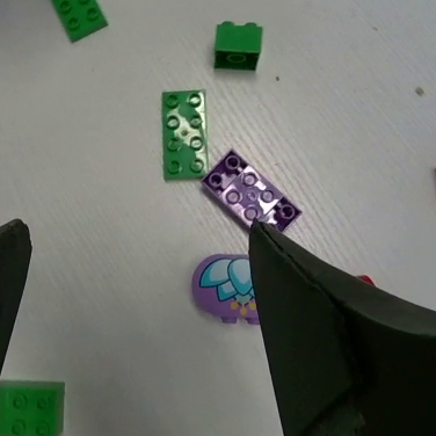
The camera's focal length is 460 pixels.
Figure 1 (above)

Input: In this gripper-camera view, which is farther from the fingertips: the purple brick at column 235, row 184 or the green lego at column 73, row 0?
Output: The green lego
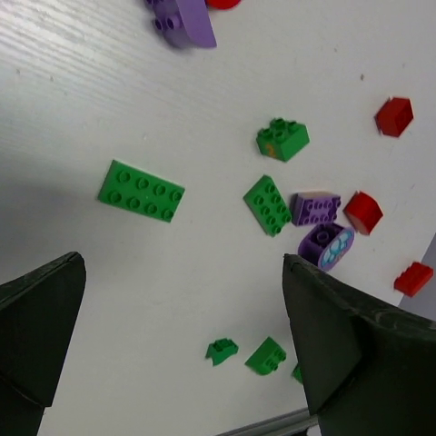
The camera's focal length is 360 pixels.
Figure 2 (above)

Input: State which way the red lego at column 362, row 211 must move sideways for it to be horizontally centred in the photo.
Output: Left
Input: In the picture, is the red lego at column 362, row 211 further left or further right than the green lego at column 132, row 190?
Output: Right
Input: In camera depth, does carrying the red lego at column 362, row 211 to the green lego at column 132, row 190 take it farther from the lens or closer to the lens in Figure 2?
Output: Closer
